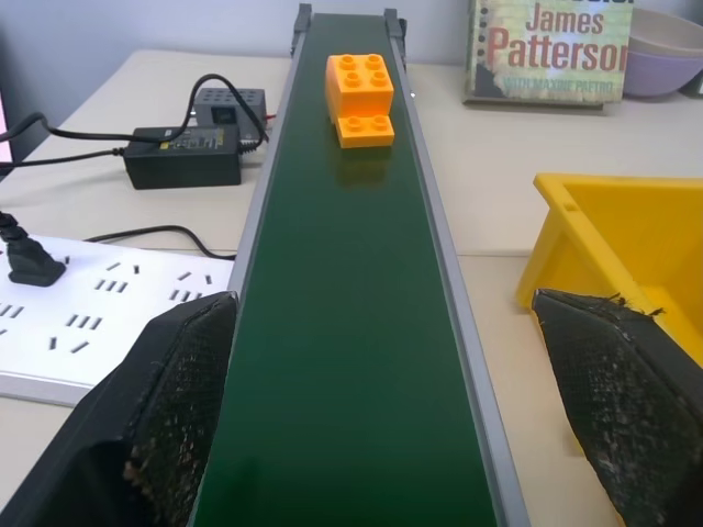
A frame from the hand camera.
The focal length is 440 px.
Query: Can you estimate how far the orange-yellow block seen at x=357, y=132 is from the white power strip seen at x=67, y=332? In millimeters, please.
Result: 191 millimeters.
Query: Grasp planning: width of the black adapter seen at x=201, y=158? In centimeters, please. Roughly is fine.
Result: 4 centimeters.
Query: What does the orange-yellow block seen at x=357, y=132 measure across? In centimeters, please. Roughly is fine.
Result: 2 centimeters.
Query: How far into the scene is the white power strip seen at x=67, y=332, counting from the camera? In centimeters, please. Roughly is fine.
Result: 21 centimeters.
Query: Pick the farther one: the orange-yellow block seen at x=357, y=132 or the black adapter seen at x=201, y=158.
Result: The black adapter.
